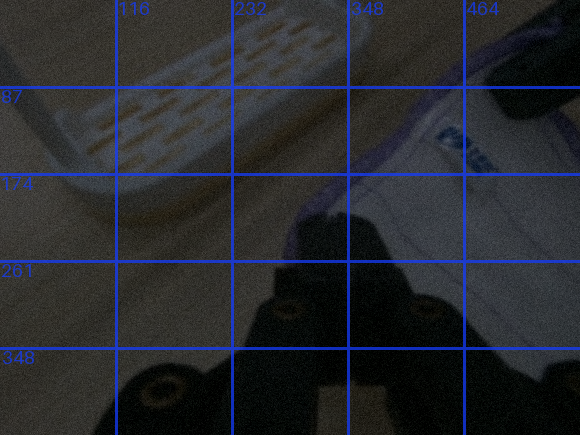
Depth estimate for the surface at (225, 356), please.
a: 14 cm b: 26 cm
a
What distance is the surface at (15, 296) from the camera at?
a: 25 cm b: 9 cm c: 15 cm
c
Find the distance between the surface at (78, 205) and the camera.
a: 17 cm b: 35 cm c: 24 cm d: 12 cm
a
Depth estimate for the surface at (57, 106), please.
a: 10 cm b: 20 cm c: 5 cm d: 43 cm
b
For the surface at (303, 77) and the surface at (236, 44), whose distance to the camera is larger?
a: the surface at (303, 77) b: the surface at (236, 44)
b
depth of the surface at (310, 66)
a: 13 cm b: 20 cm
b
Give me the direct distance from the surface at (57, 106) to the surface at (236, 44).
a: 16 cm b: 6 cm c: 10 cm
c
